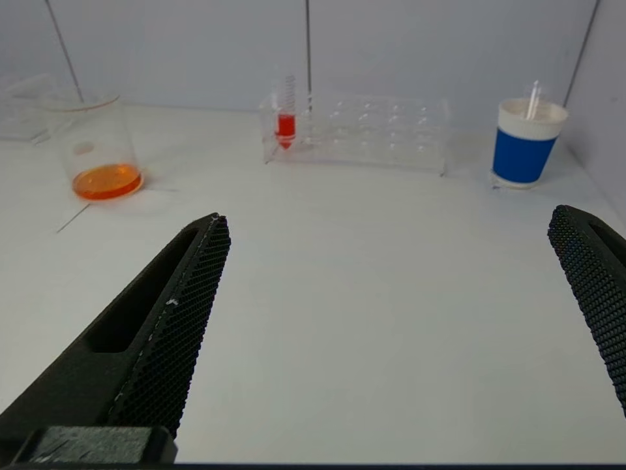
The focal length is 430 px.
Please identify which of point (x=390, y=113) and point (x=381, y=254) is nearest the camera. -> Point (x=381, y=254)
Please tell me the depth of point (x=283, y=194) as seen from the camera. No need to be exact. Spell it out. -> Fifty centimetres
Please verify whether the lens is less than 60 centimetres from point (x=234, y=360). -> Yep
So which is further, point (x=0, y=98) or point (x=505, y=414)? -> Point (x=0, y=98)
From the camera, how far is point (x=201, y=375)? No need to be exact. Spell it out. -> Thirty centimetres
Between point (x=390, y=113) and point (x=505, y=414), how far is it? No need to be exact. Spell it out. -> Fifty-one centimetres
